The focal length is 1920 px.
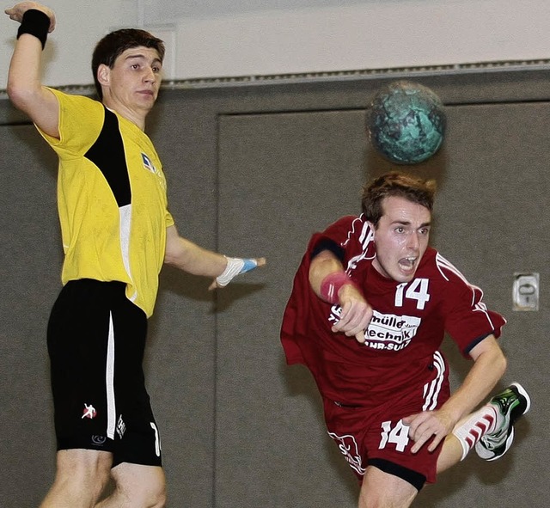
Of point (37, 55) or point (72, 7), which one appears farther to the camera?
point (72, 7)

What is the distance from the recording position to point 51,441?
37.9 feet

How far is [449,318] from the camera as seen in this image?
297 inches

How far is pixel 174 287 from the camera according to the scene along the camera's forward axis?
1136 centimetres

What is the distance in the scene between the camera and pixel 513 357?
33.4 feet

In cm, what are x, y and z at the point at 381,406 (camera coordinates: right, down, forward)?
(43, 62, 785)

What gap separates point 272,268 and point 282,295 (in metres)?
0.16

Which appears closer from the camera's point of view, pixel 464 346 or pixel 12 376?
pixel 464 346

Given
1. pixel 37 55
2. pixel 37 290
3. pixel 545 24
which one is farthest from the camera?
pixel 37 290

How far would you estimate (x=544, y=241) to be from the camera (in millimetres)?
10234

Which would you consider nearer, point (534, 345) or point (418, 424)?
point (418, 424)

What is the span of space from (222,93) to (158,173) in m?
3.72

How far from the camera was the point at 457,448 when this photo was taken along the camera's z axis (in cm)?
783

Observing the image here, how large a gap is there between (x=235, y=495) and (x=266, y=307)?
3.57ft

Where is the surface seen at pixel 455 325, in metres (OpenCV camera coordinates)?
(0.70, 0.28, 7.48)

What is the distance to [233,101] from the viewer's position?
36.8 ft

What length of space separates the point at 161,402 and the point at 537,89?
2904mm

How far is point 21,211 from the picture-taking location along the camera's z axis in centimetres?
1193

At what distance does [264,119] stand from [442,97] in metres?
1.18

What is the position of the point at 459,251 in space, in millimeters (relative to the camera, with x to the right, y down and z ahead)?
(1004, -14, 10477)

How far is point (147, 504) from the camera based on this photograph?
22.7 ft

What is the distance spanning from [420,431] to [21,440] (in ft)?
17.6

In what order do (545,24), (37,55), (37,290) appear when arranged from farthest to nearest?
(37,290) > (545,24) > (37,55)
